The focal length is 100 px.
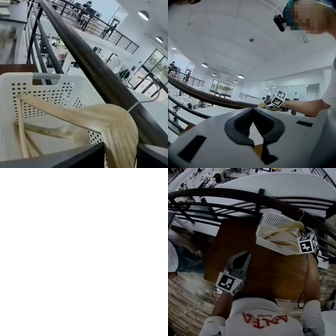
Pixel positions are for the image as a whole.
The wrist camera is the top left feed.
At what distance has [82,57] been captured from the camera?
0.39 m

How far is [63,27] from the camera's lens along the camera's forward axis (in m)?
0.53

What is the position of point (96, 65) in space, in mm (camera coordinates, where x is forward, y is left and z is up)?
(340, -41, 62)

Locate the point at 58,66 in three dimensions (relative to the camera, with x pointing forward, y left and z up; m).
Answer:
(0.650, 0.158, 0.107)

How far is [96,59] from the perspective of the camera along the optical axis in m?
0.36

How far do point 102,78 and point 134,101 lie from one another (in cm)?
12.3

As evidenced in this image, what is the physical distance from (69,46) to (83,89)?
0.21 metres

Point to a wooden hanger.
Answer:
(112, 123)

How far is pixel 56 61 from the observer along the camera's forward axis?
68.4 centimetres

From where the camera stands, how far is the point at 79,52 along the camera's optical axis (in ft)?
1.32

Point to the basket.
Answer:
[12,101]

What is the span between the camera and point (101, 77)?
318 millimetres

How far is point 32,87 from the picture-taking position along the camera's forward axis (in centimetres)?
32.0

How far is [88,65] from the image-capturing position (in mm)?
361
